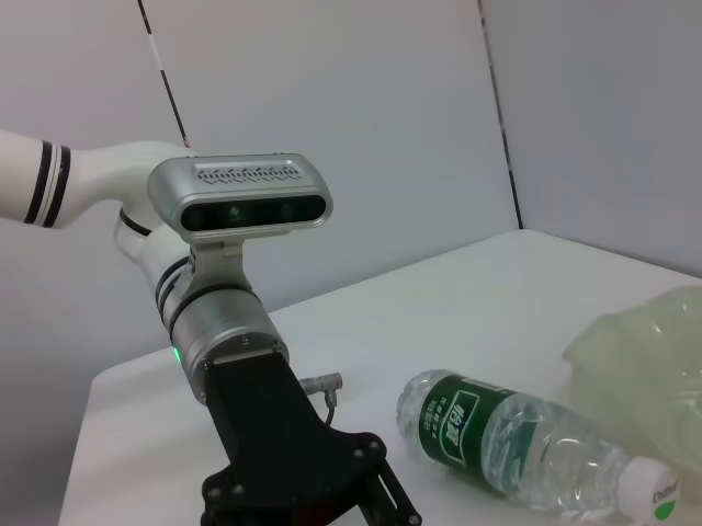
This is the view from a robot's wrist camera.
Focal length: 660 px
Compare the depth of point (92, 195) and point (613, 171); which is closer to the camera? Point (92, 195).
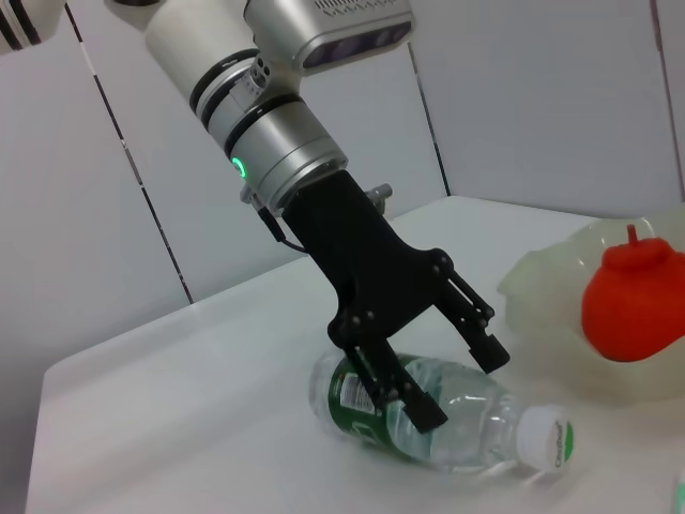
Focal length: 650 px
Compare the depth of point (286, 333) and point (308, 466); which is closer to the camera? Point (308, 466).
